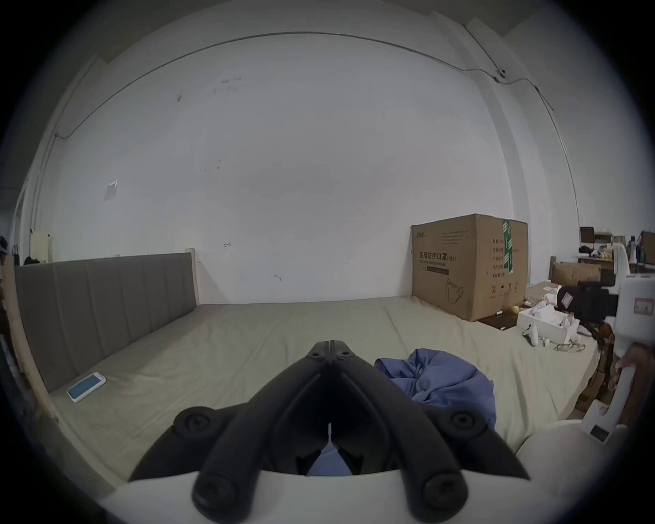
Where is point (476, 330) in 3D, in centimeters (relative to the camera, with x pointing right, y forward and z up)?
(60.6, 61.2, -27.8)

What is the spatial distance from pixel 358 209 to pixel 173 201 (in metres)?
1.343

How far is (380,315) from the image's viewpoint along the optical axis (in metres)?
0.919

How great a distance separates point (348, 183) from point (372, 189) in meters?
0.163

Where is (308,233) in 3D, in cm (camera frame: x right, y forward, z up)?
(-12.3, 120.8, 18.5)

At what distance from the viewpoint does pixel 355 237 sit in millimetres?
1243

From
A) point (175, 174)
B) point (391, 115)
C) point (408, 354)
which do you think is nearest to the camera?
point (408, 354)

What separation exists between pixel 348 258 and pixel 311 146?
803mm

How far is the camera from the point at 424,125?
1230 millimetres

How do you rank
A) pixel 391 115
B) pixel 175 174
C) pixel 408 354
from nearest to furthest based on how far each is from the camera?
pixel 408 354, pixel 175 174, pixel 391 115

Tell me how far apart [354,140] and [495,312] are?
138.2 centimetres

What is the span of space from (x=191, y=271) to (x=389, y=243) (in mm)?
1338

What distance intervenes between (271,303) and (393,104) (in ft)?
5.917

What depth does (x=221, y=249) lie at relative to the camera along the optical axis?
3.779ft

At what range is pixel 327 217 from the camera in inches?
47.80

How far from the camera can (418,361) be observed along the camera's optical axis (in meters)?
0.417

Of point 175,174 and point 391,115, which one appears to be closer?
point 175,174

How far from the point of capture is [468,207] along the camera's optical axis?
1319mm

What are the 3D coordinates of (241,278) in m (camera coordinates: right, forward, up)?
(-0.561, 1.179, -0.104)

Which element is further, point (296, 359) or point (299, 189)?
point (299, 189)

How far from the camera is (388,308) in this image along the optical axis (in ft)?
3.326

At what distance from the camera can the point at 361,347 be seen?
1.987ft

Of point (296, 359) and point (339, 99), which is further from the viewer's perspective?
point (339, 99)
